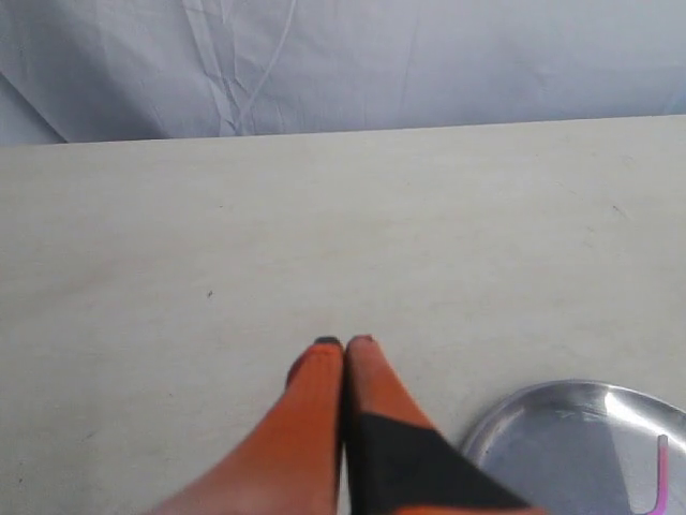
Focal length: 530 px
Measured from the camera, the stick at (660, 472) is 38.3 cm away.
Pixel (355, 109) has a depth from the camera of 76.5 cm.
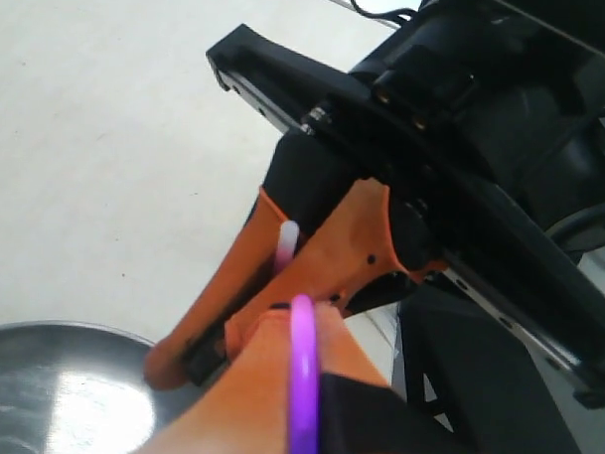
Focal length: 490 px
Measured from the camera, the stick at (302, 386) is 8.0 cm away.
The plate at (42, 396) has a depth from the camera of 28.8 cm.
